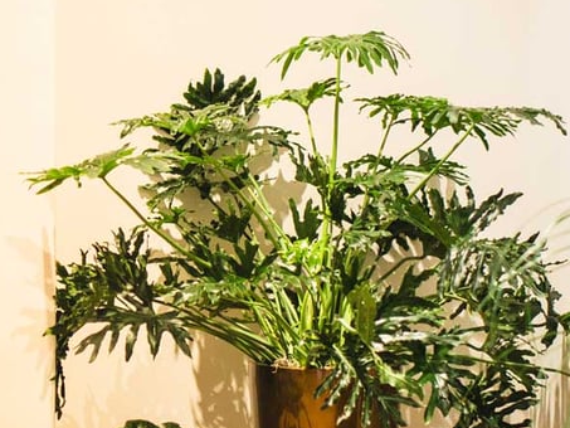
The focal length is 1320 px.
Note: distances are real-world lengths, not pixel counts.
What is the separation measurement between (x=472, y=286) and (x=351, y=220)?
34 cm

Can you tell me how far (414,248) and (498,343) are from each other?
2.52ft

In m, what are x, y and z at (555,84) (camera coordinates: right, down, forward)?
(0.72, -0.35, 3.69)

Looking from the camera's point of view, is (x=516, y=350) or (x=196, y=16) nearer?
(x=516, y=350)

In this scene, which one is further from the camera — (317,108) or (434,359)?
(317,108)

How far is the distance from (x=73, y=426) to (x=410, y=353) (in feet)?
3.57

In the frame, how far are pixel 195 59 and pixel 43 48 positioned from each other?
62 centimetres

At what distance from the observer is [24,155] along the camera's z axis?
315 centimetres

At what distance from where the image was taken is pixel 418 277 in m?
3.16

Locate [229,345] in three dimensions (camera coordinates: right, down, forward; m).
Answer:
(-0.15, 0.36, 3.65)

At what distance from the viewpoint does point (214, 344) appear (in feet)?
12.0

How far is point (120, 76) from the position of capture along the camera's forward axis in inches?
142

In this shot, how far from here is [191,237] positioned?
10.6 ft

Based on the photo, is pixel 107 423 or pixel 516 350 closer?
pixel 516 350

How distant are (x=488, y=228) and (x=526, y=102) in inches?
14.8

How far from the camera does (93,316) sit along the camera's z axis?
3.04 meters

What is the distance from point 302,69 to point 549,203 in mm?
768

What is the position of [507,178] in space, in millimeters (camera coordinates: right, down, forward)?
(618, -101, 3818)

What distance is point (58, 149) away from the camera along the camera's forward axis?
3.56 metres

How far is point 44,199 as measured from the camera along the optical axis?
10.5ft

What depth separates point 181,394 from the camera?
3663mm
